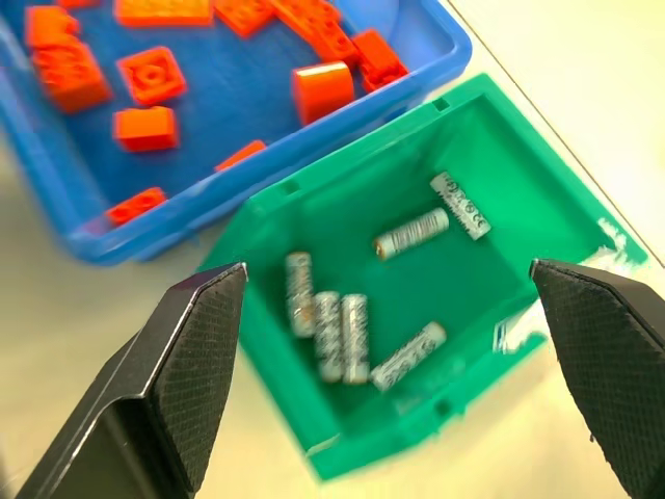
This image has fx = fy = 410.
[request] point (176,55) further from lens than point (297,198)
A: Yes
B: No
[reply] A
[request] From where the camera stands, is point (427,189) or point (401,93) closer?
A: point (401,93)
B: point (427,189)
[reply] A
[request] How far is point (413,171) from me, looking through this camera?
A: 8.9 cm
B: 24.2 cm
C: 14.7 cm
[reply] B
[request] So how far is point (297,198) from point (427,189)?
A: 5.7 cm
B: 3.0 cm
C: 1.5 cm
D: 11.2 cm
[reply] D
[request] What's the depth to point (124,113)?
A: 12.3 cm
B: 23.8 cm
C: 6.3 cm
[reply] B
[request] Estimate how far from the lens point (54,80) is.
A: 24.0 cm
B: 15.5 cm
[reply] A
